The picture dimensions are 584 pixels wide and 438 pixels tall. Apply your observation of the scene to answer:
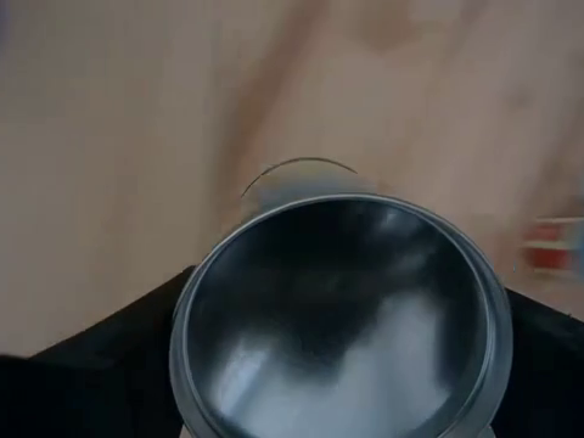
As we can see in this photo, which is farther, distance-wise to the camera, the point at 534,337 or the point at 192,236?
the point at 192,236

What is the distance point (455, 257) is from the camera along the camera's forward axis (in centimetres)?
7.7

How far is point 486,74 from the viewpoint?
36.5cm

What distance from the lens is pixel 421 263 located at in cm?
7.7

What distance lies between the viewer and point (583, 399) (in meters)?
0.06

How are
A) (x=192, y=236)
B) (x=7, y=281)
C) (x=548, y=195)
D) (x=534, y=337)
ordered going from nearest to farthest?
(x=534, y=337), (x=7, y=281), (x=192, y=236), (x=548, y=195)

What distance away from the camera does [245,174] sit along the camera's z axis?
0.34 meters

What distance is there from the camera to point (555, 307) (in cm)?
36.2

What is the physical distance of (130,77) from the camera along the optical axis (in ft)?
0.94

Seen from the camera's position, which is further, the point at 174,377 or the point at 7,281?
the point at 7,281

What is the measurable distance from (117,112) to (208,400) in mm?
250

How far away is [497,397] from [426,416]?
1.7cm

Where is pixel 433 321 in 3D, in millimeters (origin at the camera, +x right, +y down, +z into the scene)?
(28, 21, 78)

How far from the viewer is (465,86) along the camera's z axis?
36.3 centimetres

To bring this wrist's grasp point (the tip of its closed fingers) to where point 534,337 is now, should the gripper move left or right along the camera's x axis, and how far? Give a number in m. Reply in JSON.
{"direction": "right", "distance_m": 0.032}

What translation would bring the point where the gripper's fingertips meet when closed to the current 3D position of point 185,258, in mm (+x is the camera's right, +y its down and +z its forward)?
(-101, 13, 218)

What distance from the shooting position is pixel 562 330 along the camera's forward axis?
0.229 feet

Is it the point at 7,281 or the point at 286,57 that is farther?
the point at 286,57

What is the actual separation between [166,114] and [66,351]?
294 mm

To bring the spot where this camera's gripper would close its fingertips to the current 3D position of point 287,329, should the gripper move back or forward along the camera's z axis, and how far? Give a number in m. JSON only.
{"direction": "back", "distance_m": 0.033}

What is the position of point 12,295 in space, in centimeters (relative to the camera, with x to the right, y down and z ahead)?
(-18.2, 5.0, 25.8)

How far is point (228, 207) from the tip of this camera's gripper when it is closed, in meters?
0.24

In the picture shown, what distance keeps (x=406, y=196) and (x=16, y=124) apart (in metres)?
0.30

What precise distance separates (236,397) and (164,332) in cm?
1.8

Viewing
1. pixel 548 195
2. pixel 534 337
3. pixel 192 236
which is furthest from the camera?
pixel 548 195

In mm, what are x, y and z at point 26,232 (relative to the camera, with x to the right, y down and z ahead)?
(-173, 9, 258)

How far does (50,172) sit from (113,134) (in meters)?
0.05
